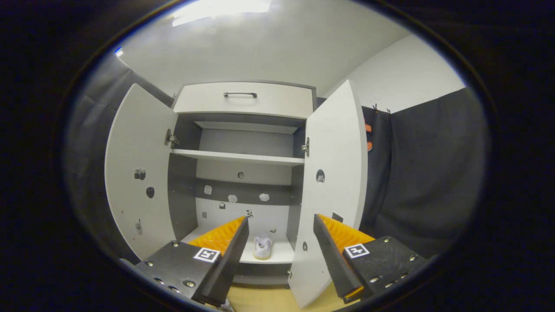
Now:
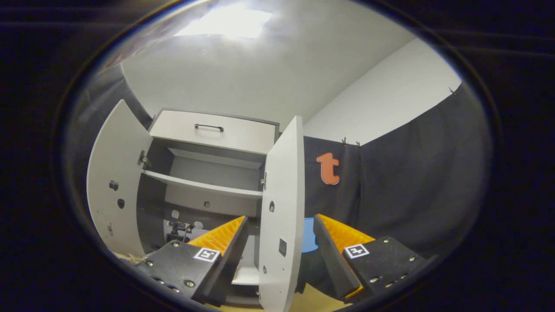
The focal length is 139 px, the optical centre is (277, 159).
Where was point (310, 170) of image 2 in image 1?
hidden
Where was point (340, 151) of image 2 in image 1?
[371, 117]
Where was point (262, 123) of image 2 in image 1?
[298, 87]
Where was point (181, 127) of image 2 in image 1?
[209, 99]
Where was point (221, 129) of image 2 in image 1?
[254, 95]
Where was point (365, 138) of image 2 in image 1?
[397, 106]
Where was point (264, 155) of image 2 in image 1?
[304, 119]
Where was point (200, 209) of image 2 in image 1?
[234, 181]
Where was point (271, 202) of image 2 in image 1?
[319, 170]
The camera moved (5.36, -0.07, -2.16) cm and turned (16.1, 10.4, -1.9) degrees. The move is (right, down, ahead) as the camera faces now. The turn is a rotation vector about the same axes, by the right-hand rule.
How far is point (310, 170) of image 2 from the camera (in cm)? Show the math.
Match in image 1: hidden, so can't triangulate
Depth ≈ 91.6 cm
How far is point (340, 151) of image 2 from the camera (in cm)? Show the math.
Match in image 1: (371, 117)
Lens distortion: too large to triangulate
Depth ≈ 101.4 cm
